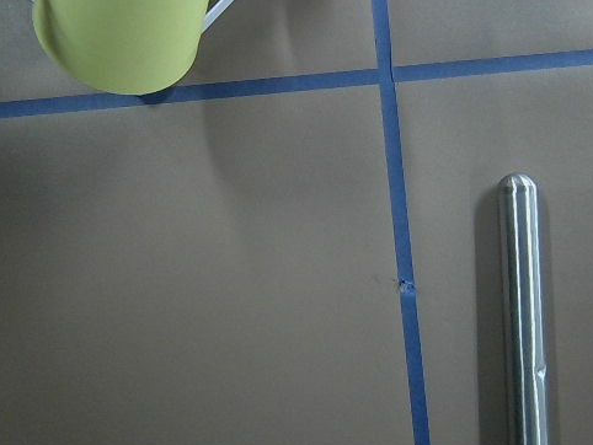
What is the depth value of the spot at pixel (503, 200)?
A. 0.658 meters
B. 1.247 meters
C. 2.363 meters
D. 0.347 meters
D. 0.347 meters
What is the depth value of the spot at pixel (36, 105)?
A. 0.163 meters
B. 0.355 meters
B. 0.355 meters
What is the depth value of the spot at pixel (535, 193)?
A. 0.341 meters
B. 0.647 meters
A. 0.341 meters
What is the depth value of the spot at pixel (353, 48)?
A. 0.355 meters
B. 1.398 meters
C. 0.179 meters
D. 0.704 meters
A. 0.355 meters
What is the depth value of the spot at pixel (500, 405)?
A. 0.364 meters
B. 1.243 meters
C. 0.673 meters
A. 0.364 meters
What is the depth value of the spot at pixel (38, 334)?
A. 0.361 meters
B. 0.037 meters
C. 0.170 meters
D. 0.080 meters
A. 0.361 meters
